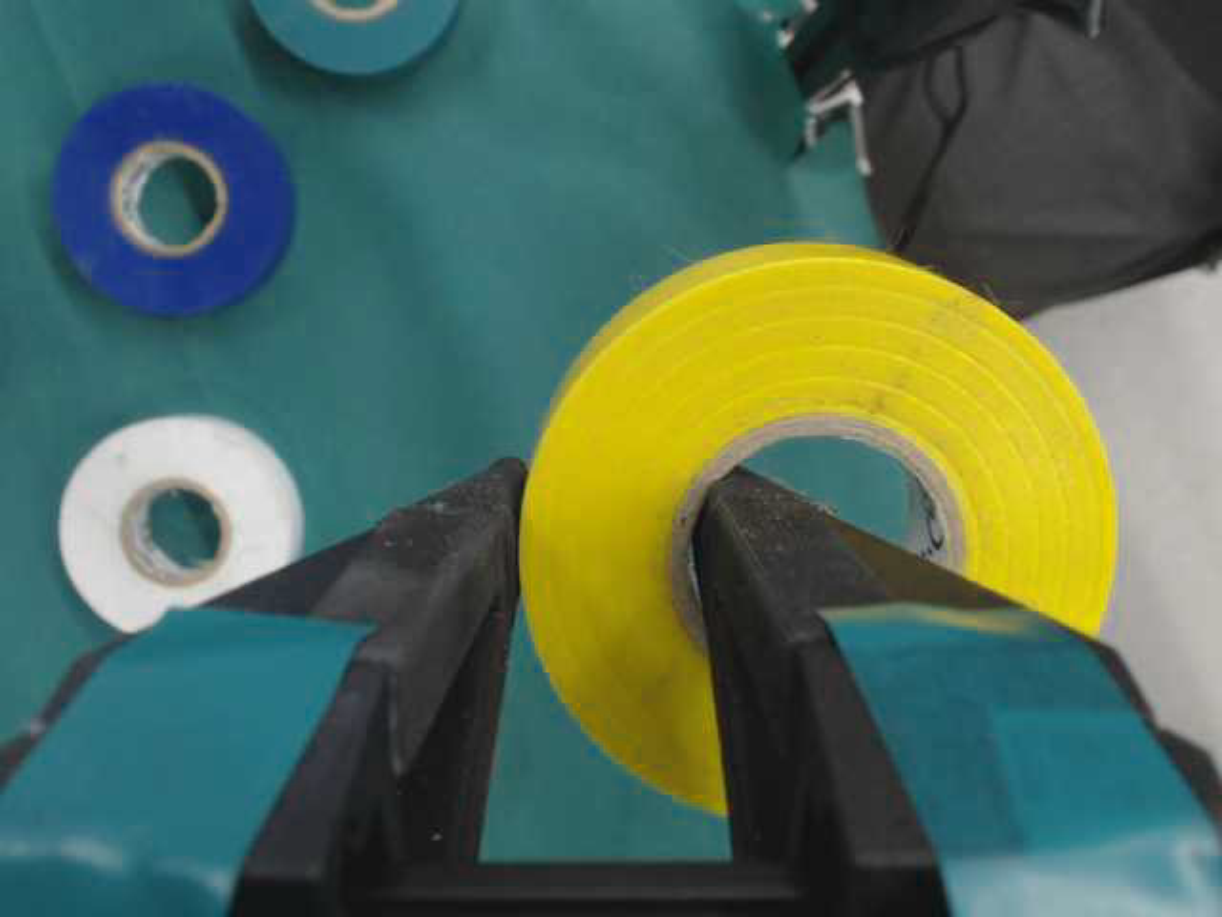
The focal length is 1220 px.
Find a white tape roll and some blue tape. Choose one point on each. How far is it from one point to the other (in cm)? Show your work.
White tape roll: pixel (210, 457), depth ~ 40.8 cm
Blue tape: pixel (155, 281), depth ~ 40.3 cm
Offset in the image plane ~ 6.1 cm
Depth offset = 40.8 - 40.3 = 0.5 cm
Straight-line distance = sqrt(offset in the image plane**2 + depth offset**2) = sqrt(6.1**2 + 0.5**2) = 6.1 cm
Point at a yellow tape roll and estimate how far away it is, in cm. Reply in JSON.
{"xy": [760, 344], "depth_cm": 13.3}
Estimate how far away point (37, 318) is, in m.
0.421
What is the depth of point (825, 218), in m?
0.427
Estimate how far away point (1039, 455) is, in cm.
13.6
